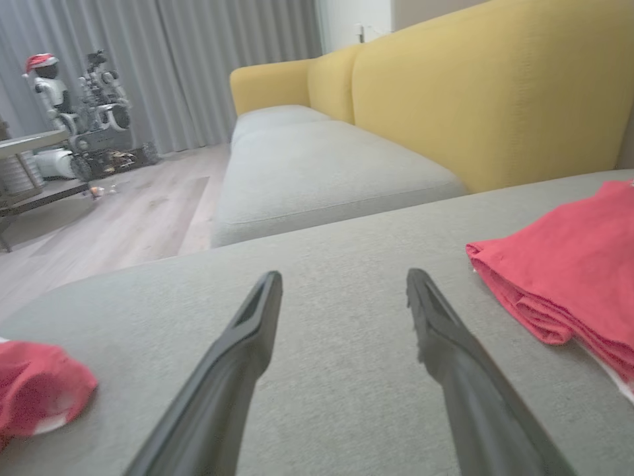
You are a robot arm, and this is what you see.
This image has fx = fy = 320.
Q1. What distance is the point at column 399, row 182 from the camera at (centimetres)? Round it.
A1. roughly 69 cm

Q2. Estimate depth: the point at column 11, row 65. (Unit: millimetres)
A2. roughly 2974 mm

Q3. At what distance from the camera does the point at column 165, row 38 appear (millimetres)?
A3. roughly 3125 mm

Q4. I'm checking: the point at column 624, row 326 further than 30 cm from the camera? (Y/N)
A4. N

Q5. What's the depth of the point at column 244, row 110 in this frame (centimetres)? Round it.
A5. roughly 273 cm

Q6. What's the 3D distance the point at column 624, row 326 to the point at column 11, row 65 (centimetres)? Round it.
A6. roughly 434 cm

